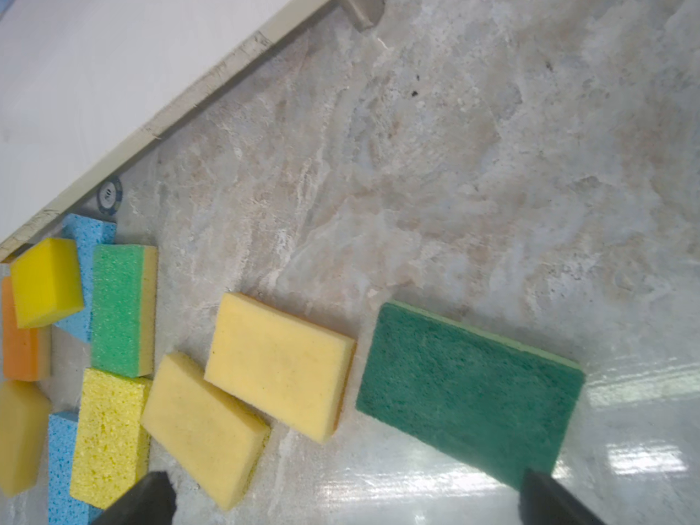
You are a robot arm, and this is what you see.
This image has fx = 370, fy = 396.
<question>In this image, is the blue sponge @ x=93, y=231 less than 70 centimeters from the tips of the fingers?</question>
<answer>yep</answer>
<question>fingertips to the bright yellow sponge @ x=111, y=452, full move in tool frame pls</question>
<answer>left: 22.1 centimeters; down: 20.9 centimeters; forward: 19.0 centimeters</answer>
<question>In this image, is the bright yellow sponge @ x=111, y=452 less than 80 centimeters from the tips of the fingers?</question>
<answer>yep</answer>
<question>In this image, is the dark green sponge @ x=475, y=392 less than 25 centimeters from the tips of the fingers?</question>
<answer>yep</answer>
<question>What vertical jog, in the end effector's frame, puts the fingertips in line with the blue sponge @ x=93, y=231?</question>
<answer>down: 4.1 centimeters</answer>
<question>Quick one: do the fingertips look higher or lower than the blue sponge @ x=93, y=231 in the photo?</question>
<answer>lower</answer>
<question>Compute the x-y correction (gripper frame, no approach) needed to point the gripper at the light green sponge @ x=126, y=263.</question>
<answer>left: 20.2 centimeters; down: 5.5 centimeters</answer>
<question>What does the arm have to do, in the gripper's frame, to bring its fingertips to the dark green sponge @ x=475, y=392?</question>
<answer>right: 7.7 centimeters; down: 6.3 centimeters; forward: 10.2 centimeters</answer>
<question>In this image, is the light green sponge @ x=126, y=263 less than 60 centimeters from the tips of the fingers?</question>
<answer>yep</answer>
